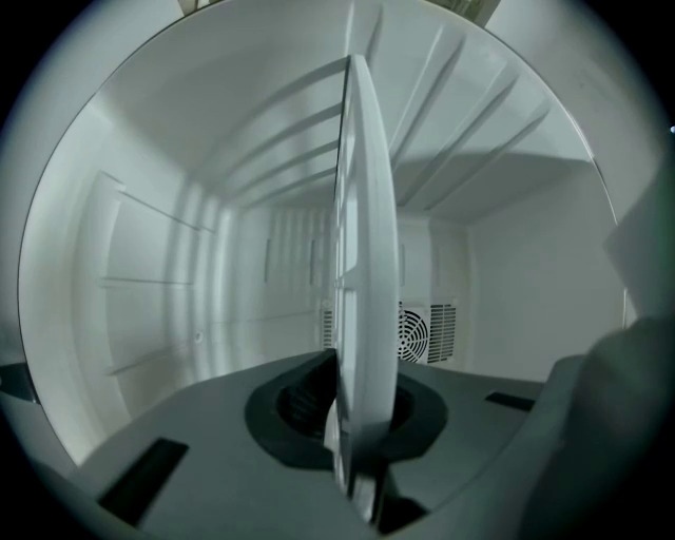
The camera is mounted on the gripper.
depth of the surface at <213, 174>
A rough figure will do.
Estimated at 14cm.
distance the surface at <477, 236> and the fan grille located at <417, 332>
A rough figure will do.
They're about 18cm apart.
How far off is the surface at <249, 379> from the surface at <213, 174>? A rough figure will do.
20cm
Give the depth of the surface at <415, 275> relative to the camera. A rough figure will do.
The depth is 21cm.
